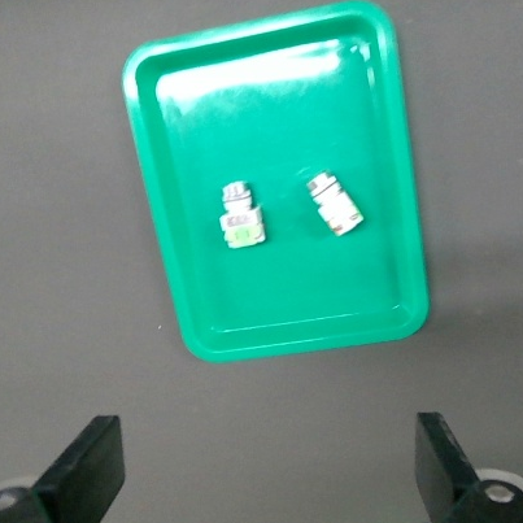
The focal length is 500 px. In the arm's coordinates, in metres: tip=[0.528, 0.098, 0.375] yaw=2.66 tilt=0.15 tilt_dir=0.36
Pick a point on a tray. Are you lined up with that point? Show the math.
Tray: at (267, 103)
Going straight down, the gripper lands at: (329, 244)
Gap right in the picture ≈ -0.060 m
Gap up in the picture ≈ 0.146 m
Picture right, in the arm's axes = (cos(yaw), sin(yaw)) = (cos(2.66), sin(2.66)) = (-0.886, 0.463)
Picture up, in the arm's axes = (-sin(yaw), cos(yaw)) = (-0.463, -0.886)
Move = gap right × picture right + gap up × picture up = -0.060 × (-0.886, 0.463) + 0.146 × (-0.463, -0.886) = (-0.014, -0.157) m
Target = tip + move = (0.528, 0.098) + (-0.014, -0.157) = (0.514, -0.059) m
Length of the move = √((-0.014)² + (-0.157)²) = 0.158 m
Lined up (within 0.02 m)? 0.158 ≥ 0.02, so no
